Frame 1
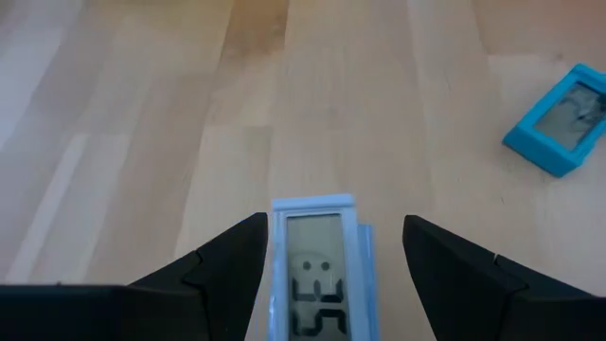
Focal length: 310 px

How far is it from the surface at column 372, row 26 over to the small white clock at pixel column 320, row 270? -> A straight line from the surface at column 372, row 26 to the small white clock at pixel column 320, row 270 would be 18.8 centimetres long.
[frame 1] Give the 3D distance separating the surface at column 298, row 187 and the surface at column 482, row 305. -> From the surface at column 298, row 187 to the surface at column 482, row 305 it is 12.0 centimetres.
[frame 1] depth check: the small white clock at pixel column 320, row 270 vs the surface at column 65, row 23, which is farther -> Between the small white clock at pixel column 320, row 270 and the surface at column 65, row 23, the one lying at greater depth is the surface at column 65, row 23.
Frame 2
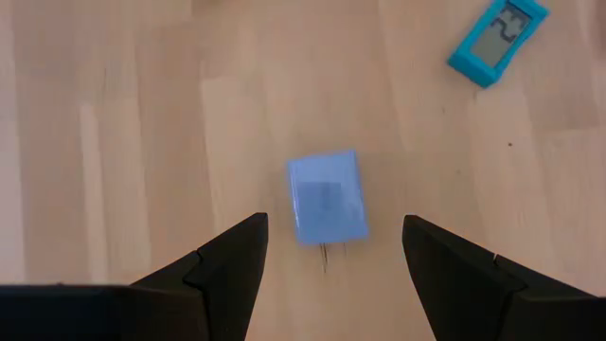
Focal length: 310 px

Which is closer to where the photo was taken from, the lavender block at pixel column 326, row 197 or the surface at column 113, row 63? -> Of the surface at column 113, row 63 and the lavender block at pixel column 326, row 197, the one nearer the lens is the lavender block at pixel column 326, row 197.
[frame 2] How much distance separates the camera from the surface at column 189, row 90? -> The range from the camera to the surface at column 189, row 90 is 22.6 centimetres.
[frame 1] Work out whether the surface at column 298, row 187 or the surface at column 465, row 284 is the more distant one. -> Of the surface at column 298, row 187 and the surface at column 465, row 284, the camera is farther from the surface at column 298, row 187.
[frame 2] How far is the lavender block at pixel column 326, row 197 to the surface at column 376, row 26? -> The straight-line distance between the lavender block at pixel column 326, row 197 and the surface at column 376, row 26 is 13.8 centimetres.
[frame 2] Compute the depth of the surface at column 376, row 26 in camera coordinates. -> The distance between the lens and the surface at column 376, row 26 is 22.6 centimetres.
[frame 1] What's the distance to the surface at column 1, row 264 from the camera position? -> Measured from the camera, the surface at column 1, row 264 is 17.1 centimetres away.
